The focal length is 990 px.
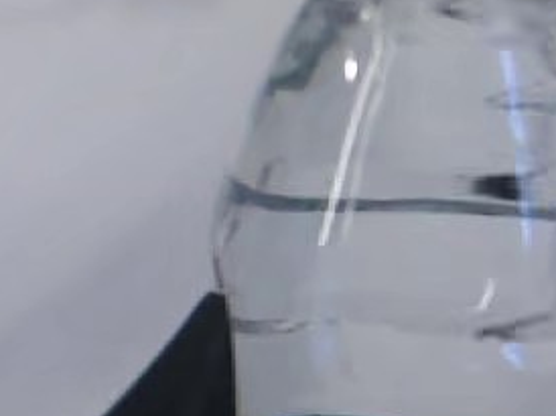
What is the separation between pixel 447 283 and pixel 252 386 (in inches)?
0.94

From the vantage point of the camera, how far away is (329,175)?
9.4 cm

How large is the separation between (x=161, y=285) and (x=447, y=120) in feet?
1.319

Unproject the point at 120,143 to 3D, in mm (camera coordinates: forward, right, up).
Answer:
(534, -81, 34)

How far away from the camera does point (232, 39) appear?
0.547 meters

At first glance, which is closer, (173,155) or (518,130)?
(518,130)

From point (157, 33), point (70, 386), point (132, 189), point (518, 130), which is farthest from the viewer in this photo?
point (157, 33)

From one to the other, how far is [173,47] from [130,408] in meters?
0.476

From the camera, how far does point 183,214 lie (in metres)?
0.500

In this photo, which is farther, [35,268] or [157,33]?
[157,33]

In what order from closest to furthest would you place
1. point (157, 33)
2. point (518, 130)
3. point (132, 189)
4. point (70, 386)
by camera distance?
1. point (518, 130)
2. point (70, 386)
3. point (132, 189)
4. point (157, 33)

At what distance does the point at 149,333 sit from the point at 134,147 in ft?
0.345

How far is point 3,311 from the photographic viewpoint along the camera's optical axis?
1.655 feet

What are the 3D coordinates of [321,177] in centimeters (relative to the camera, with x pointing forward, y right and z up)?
(9.5, 0.4, 0.3)

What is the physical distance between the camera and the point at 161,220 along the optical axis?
503 millimetres

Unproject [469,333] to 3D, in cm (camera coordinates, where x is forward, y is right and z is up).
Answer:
(9.2, 1.8, -1.2)

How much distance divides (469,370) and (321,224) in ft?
0.063

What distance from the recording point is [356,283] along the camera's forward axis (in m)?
0.094

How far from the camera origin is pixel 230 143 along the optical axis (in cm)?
51.2

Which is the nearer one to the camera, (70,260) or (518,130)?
(518,130)

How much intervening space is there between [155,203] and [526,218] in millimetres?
426

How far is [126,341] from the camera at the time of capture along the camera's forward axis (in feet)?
1.559

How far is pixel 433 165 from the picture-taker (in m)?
0.091
